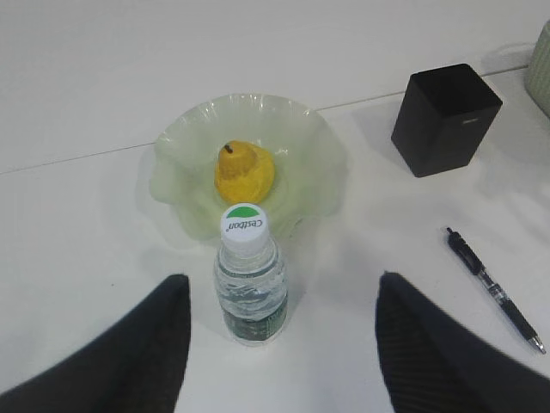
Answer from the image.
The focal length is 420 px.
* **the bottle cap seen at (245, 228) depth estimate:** 10.7 in
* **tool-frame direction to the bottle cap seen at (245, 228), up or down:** down
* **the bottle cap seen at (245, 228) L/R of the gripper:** left
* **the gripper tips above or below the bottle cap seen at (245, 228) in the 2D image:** below
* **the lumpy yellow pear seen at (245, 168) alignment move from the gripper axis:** left by 1.4 in, down by 2.5 in
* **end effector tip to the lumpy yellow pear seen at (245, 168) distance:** 13.0 in
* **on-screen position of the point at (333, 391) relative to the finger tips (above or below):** below
